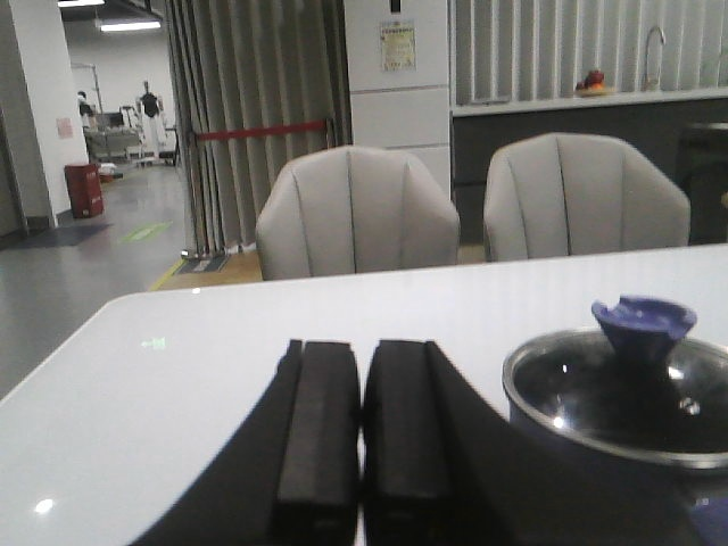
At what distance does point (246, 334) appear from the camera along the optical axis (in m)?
0.710

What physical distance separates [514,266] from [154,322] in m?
0.555

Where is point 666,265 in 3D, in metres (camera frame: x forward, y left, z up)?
(0.879, -0.468, -0.024)

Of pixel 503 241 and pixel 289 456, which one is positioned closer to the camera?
pixel 289 456

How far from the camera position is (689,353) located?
40.9 cm

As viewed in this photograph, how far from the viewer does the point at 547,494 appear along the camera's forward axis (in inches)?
2.83

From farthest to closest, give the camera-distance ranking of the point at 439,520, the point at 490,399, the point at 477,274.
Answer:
the point at 477,274, the point at 490,399, the point at 439,520

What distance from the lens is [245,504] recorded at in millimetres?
69

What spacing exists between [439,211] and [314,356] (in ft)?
3.965

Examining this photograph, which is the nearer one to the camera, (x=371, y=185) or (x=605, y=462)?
(x=605, y=462)

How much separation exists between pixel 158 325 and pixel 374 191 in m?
0.735

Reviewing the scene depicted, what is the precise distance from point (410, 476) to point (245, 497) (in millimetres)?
26

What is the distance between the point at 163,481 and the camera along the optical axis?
44.6 centimetres

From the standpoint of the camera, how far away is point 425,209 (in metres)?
1.316

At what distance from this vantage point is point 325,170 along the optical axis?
1.371 m

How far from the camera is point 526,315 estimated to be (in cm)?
72.6

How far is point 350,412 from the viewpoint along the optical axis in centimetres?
9.6

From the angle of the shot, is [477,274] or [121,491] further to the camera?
[477,274]

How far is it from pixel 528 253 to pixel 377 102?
189.2 cm

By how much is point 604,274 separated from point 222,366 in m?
0.577

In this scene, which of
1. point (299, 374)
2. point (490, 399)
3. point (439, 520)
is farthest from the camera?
point (490, 399)

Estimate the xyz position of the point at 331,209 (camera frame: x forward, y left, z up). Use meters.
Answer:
(1.368, 0.081, 0.098)

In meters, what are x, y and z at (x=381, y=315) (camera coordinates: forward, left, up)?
(0.752, -0.023, -0.088)
